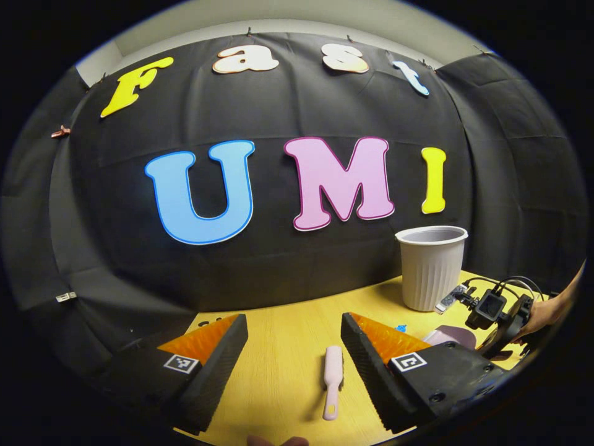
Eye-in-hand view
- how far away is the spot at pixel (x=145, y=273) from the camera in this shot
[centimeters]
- about 47.8 centimetres
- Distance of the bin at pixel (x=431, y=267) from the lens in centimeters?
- about 40.6 centimetres
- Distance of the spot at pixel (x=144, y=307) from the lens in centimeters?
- about 49.1 centimetres
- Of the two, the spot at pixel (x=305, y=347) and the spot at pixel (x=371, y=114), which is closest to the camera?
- the spot at pixel (x=305, y=347)
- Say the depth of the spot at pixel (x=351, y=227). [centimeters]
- about 58.3 centimetres
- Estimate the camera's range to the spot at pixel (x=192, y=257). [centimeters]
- about 50.7 centimetres
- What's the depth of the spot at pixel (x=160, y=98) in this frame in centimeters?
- about 38.9 centimetres
